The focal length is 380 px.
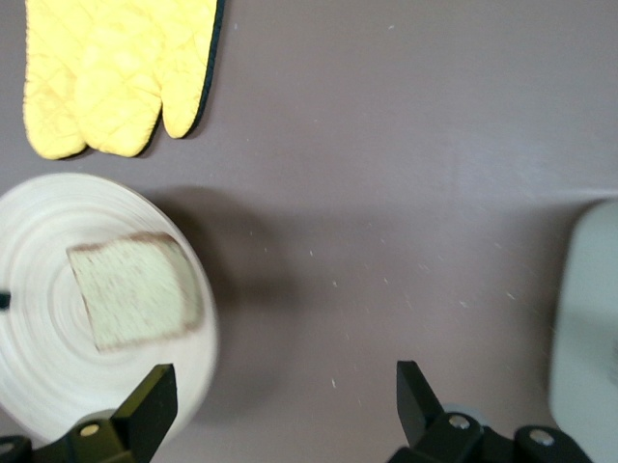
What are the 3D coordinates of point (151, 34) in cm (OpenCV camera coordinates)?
(-18.8, -23.3, 43.4)

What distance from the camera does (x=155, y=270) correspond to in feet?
1.17

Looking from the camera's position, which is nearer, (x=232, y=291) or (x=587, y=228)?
(x=587, y=228)

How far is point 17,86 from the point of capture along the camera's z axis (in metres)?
0.49

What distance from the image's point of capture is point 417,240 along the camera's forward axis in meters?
0.40

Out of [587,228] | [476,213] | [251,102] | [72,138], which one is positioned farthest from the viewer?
[72,138]

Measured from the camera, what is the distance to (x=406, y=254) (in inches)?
16.04

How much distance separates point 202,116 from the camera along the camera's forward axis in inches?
17.39

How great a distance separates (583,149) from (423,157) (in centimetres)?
15.2

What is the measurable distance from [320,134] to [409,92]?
104 millimetres

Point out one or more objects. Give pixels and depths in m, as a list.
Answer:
- bread [135, 289]: 0.356 m
- plate [38, 381]: 0.435 m

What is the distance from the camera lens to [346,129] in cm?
40.9

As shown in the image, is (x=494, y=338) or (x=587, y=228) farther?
(x=494, y=338)

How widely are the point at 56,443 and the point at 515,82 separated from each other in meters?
0.44

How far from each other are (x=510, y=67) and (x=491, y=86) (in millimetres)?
24

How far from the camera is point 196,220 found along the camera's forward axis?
0.46m

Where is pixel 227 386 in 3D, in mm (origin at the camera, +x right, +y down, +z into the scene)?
(-105, 192, 466)

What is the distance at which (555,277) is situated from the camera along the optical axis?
378 millimetres
